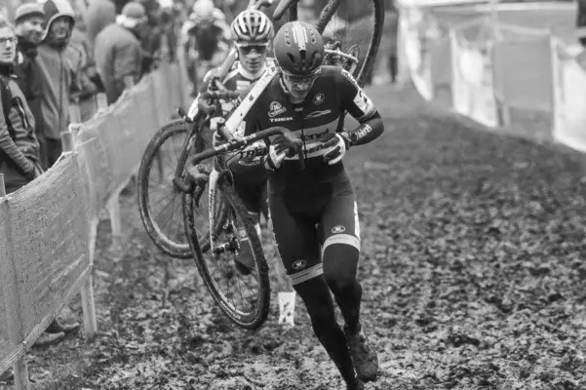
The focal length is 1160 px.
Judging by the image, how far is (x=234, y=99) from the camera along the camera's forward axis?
891 centimetres

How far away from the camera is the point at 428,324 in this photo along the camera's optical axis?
8887mm

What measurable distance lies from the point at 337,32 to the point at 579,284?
2890mm

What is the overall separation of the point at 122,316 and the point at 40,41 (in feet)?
9.29

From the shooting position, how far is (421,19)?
2398 cm

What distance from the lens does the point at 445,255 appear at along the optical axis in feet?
35.7

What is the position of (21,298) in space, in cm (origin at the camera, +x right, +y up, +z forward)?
(-157, -60, 673)

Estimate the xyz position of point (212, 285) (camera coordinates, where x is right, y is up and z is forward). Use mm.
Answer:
(-611, -681, 8778)

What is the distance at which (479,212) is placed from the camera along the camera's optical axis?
12555 millimetres

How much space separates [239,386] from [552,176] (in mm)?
7196

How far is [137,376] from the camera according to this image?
8.01m

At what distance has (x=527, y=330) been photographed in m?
8.40

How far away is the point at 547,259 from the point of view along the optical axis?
10332 millimetres

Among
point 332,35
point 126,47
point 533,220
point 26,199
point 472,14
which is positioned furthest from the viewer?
point 472,14

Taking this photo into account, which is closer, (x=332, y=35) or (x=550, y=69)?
(x=332, y=35)

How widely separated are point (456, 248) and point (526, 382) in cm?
394

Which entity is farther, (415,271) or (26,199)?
(415,271)

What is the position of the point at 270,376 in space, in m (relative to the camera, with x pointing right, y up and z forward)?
(-0.15, -1.24, 7.96)

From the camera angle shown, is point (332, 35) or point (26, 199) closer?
point (26, 199)

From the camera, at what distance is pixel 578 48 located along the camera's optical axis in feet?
54.0

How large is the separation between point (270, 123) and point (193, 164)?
0.89m

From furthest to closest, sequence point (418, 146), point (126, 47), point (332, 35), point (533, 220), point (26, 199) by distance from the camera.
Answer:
point (418, 146) > point (126, 47) > point (533, 220) > point (332, 35) > point (26, 199)

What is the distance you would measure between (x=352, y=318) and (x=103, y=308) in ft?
10.5
